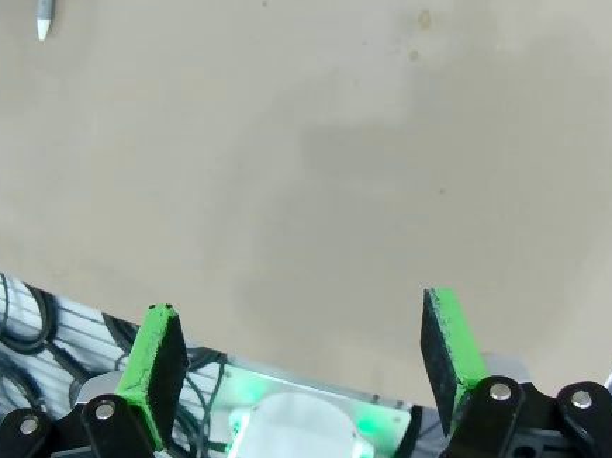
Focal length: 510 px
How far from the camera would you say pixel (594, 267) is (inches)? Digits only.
12.9
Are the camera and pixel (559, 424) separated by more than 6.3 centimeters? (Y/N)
Y
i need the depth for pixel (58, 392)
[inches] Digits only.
28.5
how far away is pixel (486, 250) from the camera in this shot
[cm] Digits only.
33.7
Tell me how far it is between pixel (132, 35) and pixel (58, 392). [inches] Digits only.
24.9
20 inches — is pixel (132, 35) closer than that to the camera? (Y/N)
Y
